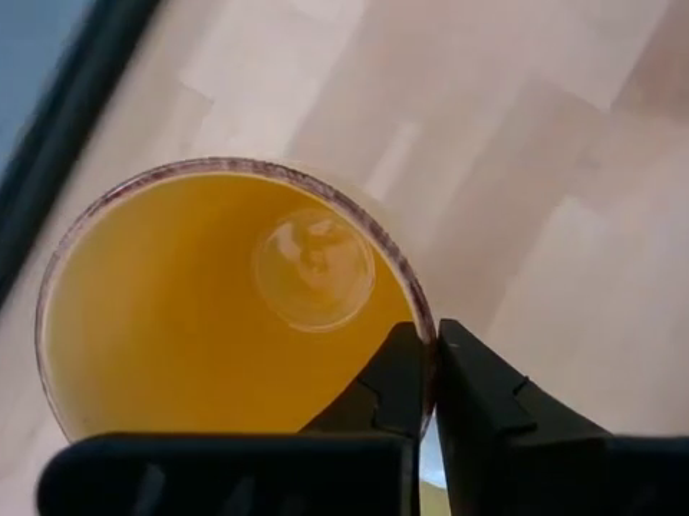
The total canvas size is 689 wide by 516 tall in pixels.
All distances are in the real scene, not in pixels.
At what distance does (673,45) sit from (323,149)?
19.8cm

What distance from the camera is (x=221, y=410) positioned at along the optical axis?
13.7cm

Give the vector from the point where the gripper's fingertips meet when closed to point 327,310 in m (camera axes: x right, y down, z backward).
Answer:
(-0.025, -0.001, -0.061)

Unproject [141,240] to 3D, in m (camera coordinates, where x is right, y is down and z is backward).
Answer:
(-0.052, -0.005, -0.124)

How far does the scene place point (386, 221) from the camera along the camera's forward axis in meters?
0.256

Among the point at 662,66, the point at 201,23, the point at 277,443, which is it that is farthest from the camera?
the point at 201,23

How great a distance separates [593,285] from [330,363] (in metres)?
0.165

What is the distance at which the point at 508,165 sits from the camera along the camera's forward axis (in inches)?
9.73

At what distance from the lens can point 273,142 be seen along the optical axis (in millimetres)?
265

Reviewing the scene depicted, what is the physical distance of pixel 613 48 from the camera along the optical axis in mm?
239

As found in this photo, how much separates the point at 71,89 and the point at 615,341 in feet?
1.092

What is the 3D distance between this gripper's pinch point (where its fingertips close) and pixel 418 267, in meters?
0.149

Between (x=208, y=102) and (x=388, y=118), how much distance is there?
10.2cm

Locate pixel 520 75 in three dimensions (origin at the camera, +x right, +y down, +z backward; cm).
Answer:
(9.6, -10.0, -24.6)

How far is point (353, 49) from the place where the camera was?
0.258m

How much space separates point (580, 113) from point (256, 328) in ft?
0.672

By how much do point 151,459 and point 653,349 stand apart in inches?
10.79

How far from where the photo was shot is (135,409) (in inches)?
4.82

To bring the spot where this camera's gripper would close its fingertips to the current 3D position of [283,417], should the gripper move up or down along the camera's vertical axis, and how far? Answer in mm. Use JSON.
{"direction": "down", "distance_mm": 28}

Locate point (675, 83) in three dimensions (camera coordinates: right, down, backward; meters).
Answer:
(0.178, -0.094, -0.235)

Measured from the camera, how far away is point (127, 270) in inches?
4.92

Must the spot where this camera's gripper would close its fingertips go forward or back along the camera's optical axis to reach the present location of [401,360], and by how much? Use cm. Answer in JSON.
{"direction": "back", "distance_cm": 2.8}

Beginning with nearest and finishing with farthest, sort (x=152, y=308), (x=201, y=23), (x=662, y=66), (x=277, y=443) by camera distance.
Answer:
(x=277, y=443) < (x=152, y=308) < (x=662, y=66) < (x=201, y=23)

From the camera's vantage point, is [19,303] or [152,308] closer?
[152,308]

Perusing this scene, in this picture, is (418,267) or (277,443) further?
(418,267)

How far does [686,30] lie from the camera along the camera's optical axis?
0.234m

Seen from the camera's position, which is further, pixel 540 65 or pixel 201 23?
pixel 201 23
